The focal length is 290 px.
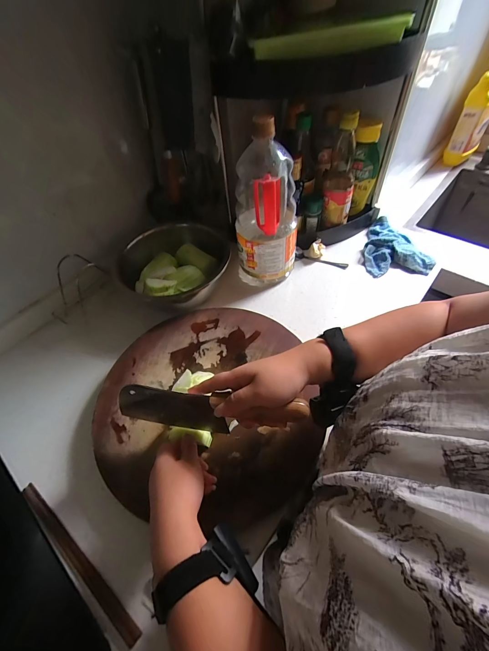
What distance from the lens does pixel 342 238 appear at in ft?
2.258

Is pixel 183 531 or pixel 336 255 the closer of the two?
pixel 183 531

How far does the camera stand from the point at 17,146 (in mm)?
836

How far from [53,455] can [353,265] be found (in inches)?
26.12

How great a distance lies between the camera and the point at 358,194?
649mm

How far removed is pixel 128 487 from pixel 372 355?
0.342 metres

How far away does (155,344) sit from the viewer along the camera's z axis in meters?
0.502

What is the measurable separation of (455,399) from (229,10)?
0.575m

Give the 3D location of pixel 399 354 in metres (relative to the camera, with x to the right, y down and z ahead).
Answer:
(0.164, 0.031, 0.305)

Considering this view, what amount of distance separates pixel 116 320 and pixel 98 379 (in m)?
0.122

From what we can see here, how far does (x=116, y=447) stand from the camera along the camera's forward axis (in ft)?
1.317

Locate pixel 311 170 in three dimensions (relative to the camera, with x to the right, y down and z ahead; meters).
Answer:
(0.149, -0.348, 0.645)

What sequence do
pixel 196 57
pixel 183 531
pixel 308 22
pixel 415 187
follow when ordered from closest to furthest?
pixel 183 531, pixel 196 57, pixel 308 22, pixel 415 187

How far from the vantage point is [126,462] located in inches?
15.32

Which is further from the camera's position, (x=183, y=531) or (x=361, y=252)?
(x=361, y=252)

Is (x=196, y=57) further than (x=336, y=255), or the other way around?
(x=336, y=255)

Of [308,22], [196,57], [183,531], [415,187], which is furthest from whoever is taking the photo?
[415,187]

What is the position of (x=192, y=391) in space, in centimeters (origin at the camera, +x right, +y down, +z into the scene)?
(-6.1, 7.8, 34.3)

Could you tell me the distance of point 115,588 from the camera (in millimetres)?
341

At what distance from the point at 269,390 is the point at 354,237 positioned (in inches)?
21.36

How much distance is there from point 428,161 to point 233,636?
103.9 cm

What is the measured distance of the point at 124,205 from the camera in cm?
77.0

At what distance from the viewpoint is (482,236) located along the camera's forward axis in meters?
0.851
